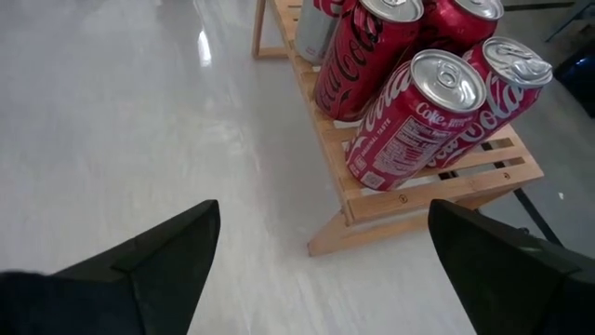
* **end effector approach distance the canned beverage at pixel column 515, row 73:** 13.0 cm
* **end effector approach distance the red cola can at pixel column 422, row 112:** 10.0 cm
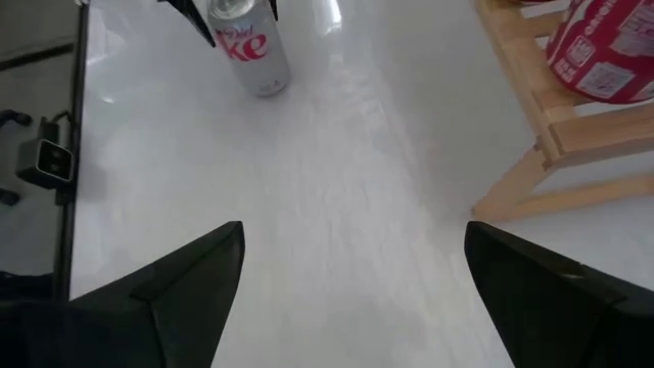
* **end effector approach distance the red cola can at pixel column 600, row 46:** 7.6 cm
* **end effector approach distance the canned beverage at pixel column 241, row 18:** 26.1 cm
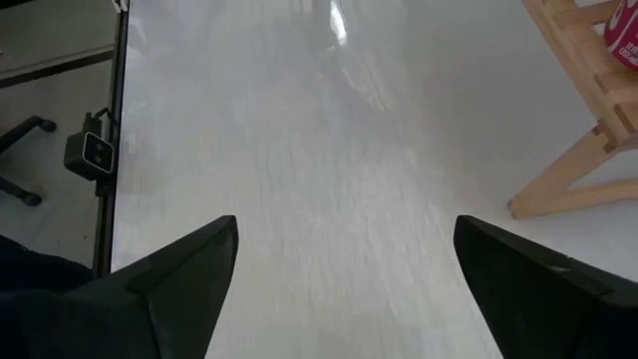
* **end effector approach distance the red cola can at pixel column 621, row 28:** 11.1 cm
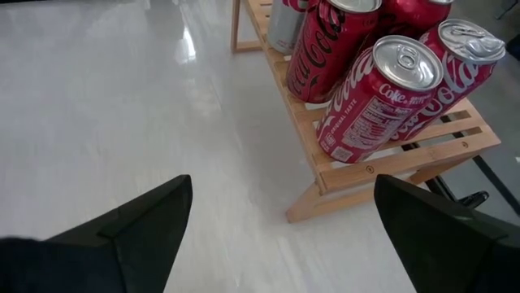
* **end effector approach distance the red cola can at pixel column 409, row 16:** 18.2 cm
